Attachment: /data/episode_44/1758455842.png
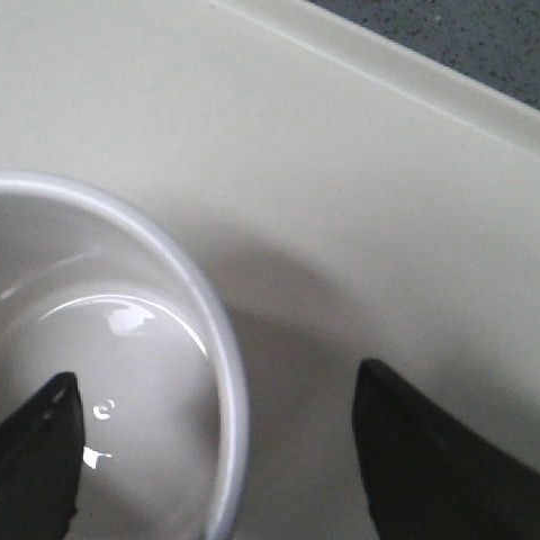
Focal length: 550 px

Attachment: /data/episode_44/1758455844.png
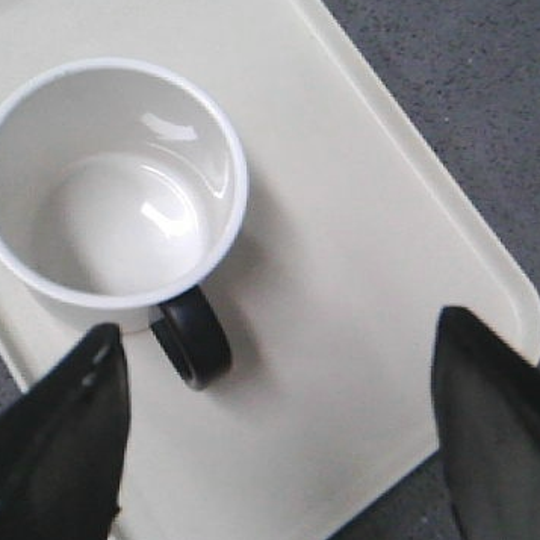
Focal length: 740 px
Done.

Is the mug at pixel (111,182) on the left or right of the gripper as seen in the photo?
left
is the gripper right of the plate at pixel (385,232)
no
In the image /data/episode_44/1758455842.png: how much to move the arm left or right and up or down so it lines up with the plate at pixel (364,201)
right: 48 millimetres, then up: 24 millimetres
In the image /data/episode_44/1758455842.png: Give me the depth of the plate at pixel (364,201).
approx. 184 millimetres
